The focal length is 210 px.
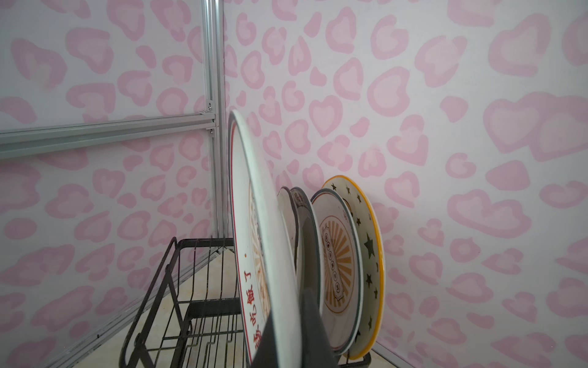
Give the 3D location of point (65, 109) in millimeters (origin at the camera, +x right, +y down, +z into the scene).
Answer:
(-371, -117, 335)

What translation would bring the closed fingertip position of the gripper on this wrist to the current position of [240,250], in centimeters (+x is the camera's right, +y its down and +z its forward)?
(-4.8, 0.7, 10.1)

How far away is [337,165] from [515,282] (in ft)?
1.12

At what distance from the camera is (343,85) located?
38.6 cm

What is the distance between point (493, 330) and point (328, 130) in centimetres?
45.5

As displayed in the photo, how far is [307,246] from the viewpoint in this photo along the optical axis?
211 mm

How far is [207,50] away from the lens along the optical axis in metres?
0.48

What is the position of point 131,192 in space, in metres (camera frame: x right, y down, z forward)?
(-0.359, 0.015, 0.458)

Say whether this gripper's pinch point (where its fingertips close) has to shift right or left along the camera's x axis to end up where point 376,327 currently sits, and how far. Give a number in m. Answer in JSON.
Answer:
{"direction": "right", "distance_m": 0.081}

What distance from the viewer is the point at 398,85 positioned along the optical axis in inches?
13.47

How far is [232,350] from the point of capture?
1.402 feet

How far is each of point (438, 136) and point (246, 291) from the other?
1.166 feet

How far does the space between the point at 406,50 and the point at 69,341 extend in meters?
0.85

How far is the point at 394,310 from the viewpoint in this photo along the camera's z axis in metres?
0.46

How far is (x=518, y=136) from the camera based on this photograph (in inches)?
11.22

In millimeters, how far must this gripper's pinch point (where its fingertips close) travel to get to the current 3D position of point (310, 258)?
115

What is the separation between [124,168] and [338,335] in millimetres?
493

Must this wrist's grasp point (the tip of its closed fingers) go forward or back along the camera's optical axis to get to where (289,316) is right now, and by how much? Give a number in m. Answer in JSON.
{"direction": "back", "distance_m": 0.026}

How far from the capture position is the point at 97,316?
48.1 centimetres

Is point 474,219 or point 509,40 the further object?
point 474,219

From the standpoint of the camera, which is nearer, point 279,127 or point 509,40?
point 509,40

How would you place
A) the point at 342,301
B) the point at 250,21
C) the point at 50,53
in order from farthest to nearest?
the point at 250,21 → the point at 50,53 → the point at 342,301

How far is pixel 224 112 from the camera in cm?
55.5

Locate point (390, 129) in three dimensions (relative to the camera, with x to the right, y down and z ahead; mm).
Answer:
(175, -93, 367)

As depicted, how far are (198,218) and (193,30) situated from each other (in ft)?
1.51

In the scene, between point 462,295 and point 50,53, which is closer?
point 50,53

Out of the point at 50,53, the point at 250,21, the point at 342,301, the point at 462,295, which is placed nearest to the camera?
the point at 342,301
